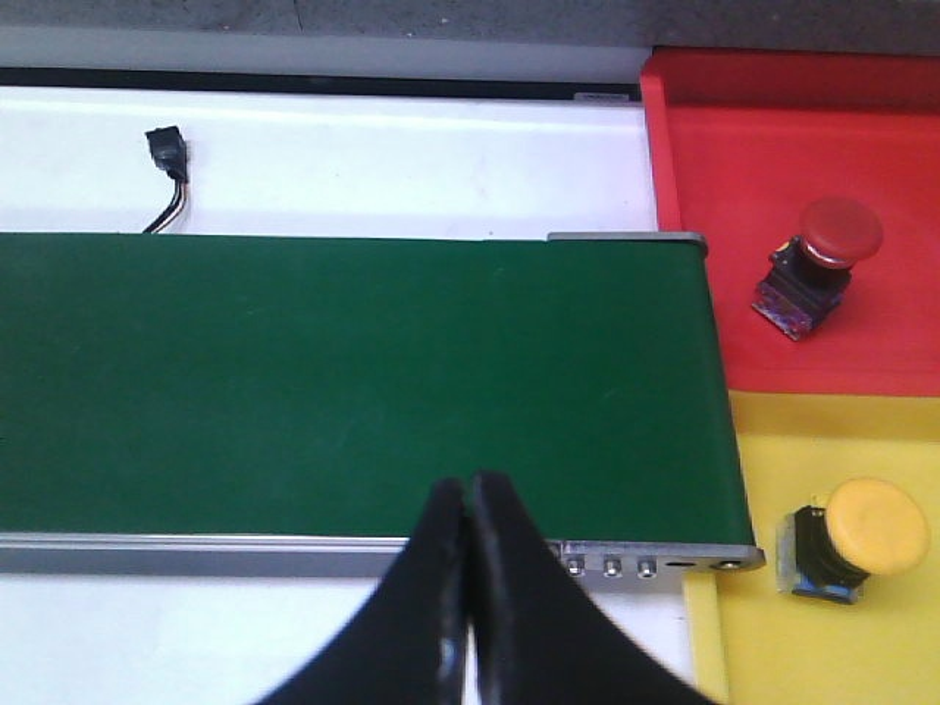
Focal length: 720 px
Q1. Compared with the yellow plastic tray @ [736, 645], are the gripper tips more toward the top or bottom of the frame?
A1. top

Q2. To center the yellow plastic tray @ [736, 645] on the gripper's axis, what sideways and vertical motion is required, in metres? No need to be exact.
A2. right: 0.12 metres / down: 0.17 metres

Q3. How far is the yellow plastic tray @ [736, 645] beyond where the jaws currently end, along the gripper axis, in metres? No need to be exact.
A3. about 0.16 metres

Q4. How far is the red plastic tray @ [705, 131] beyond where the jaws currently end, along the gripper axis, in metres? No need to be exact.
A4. about 0.41 metres

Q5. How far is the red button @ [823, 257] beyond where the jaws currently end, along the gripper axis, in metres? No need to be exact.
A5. about 0.24 metres

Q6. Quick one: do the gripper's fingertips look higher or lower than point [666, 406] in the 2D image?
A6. lower

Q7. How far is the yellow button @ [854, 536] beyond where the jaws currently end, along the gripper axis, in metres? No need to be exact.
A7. about 0.14 metres

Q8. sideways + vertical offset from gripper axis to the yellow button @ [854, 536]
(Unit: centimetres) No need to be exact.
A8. right: 14 centimetres / down: 10 centimetres

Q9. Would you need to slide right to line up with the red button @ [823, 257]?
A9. yes

